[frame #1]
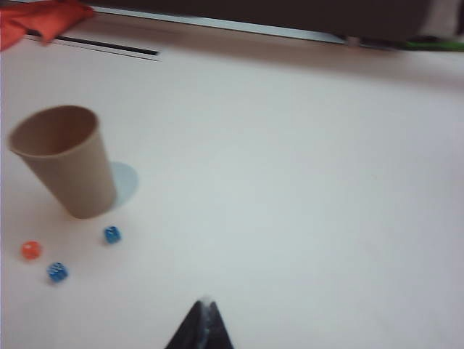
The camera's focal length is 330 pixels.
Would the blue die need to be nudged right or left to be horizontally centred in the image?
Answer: Right
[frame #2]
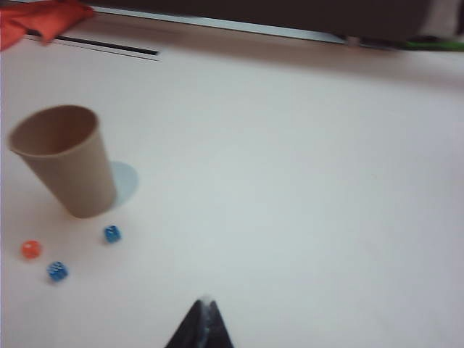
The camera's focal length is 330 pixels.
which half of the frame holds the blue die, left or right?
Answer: Left
